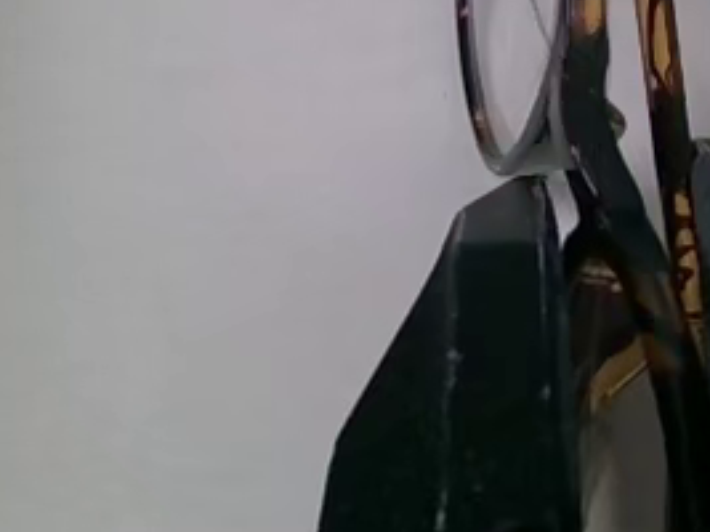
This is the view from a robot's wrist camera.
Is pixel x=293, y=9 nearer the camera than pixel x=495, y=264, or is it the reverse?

Pixel x=495, y=264

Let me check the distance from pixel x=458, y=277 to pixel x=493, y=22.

6.2 cm

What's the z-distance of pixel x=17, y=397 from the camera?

12.3 cm

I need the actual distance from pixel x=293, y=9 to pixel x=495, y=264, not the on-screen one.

7.4 cm

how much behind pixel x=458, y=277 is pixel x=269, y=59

6.0 cm

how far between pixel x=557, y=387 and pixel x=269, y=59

8.1 cm

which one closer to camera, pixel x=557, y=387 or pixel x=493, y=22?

Pixel x=557, y=387

